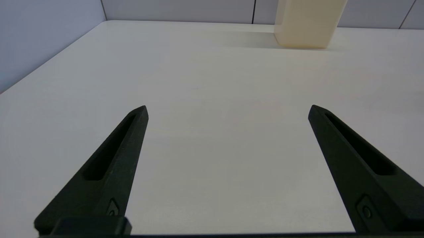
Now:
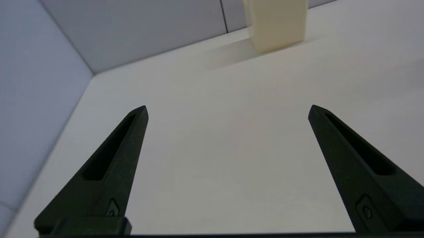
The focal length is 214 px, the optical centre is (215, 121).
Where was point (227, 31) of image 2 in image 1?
[252, 22]
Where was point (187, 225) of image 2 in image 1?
[168, 171]
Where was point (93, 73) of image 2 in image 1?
[106, 18]
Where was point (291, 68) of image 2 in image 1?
[309, 67]
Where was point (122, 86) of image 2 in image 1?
[133, 36]
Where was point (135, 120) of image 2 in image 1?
on the gripper
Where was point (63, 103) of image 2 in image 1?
[66, 31]
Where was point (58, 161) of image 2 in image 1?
[41, 81]
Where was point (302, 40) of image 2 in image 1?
[325, 47]
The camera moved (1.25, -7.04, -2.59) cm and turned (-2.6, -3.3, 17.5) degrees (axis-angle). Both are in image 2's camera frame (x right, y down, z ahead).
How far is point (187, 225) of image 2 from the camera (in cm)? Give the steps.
Match in image 1: (168, 171)
Lens distortion: small
Corrected for the turn = (168, 171) rotated by (2.6, 3.3, -17.5) degrees = (196, 170)
Disparity in y = 170 − 225 = -55 px
Pixels from centre = 170 − 121 = 49 px
Depth = (focal length × move down − pixels from centre × move ahead) ÷ disparity = (214 × (-7.04) − 49 × (-2.59)) ÷ (-55) = (-1506.56 − (-126.91)) ÷ (-55) = -1379.65 ÷ (-55) = 25.1 cm
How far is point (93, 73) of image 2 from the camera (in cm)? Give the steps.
Match in image 1: (106, 18)
Lens distortion: small
Corrected for the turn = (106, 18) rotated by (2.6, 3.3, -17.5) degrees = (92, 45)
Disparity in y = 45 − 73 = -28 px
Pixels from centre = 45 − 121 = -76 px
Depth = (focal length × move down − pixels from centre × move ahead) ÷ disparity = (214 × (-7.04) − (-76) × (-2.59)) ÷ (-28) = (-1506.56 − 196.84) ÷ (-28) = -1703.4 ÷ (-28) = 60.8 cm
